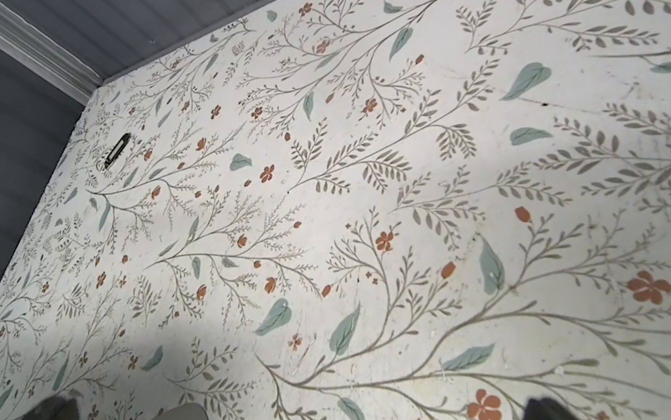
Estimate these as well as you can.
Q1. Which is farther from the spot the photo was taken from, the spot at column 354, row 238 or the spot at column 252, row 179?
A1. The spot at column 252, row 179 sits farther back.

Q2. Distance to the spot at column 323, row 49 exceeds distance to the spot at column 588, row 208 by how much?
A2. Estimated 18.7 cm.

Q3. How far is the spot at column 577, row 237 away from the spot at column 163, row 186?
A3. That's roughly 40.5 cm.

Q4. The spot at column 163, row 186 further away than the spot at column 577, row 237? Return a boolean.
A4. true

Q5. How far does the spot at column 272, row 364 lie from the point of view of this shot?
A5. The depth is 31.7 cm.

